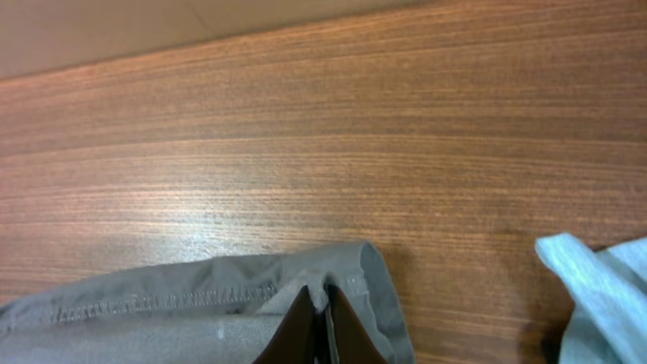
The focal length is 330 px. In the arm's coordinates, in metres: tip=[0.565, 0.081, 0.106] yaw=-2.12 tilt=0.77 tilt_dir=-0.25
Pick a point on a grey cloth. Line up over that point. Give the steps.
Grey cloth: at (187, 312)
Going straight down, the gripper lands at: (369, 292)
Error right in the picture ≈ -0.127 m
Error up in the picture ≈ -0.015 m
Picture right, in the arm's axes = (cos(yaw), sin(yaw)) = (cos(-2.12), sin(-2.12)) = (-0.522, -0.853)
Picture up, in the arm's axes = (-sin(yaw), cos(yaw)) = (0.853, -0.522)
Move = error right · picture right + error up · picture up = -0.127 · (-0.522, -0.853) + (-0.015) · (0.853, -0.522) = (0.053, 0.116) m
Goal = tip + move = (0.565, 0.081) + (0.053, 0.116) = (0.618, 0.197) m
Distance to move = √(0.053² + 0.116²) = 0.128 m
Lined up already (within 0.02 m)? 0.128 ≥ 0.02, so no
